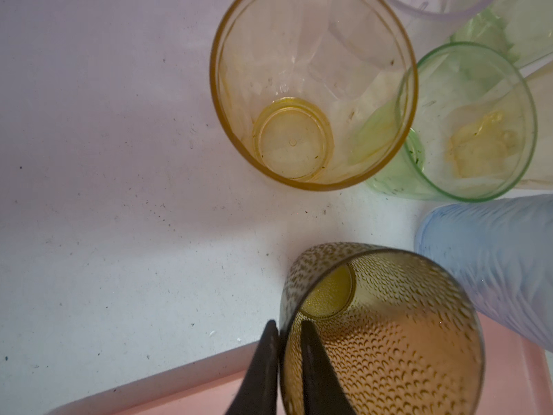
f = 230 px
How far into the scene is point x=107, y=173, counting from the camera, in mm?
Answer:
170
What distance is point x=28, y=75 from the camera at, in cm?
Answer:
16.9
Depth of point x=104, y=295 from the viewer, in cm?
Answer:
16.8
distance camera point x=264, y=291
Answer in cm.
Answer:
17.5
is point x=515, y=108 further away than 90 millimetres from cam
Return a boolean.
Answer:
True
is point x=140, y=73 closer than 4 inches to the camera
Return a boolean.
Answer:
False
